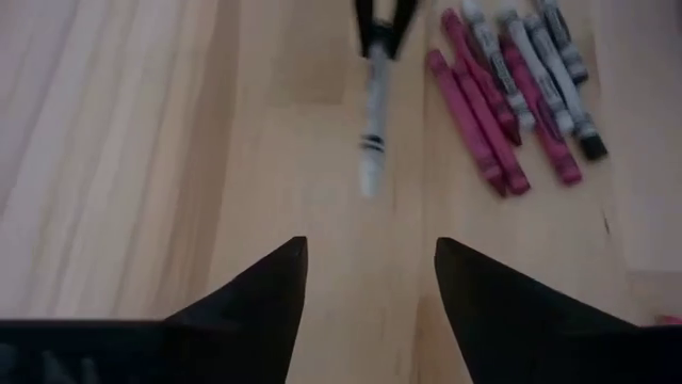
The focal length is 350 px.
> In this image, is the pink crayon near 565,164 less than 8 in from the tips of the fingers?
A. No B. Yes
B. Yes
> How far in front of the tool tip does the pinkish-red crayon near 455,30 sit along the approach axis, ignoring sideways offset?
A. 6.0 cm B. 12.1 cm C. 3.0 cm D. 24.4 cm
B. 12.1 cm
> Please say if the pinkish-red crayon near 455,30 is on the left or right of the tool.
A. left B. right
B. right
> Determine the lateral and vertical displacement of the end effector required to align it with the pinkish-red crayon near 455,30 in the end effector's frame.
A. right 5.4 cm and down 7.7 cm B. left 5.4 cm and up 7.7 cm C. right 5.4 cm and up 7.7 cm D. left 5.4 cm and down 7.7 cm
C. right 5.4 cm and up 7.7 cm
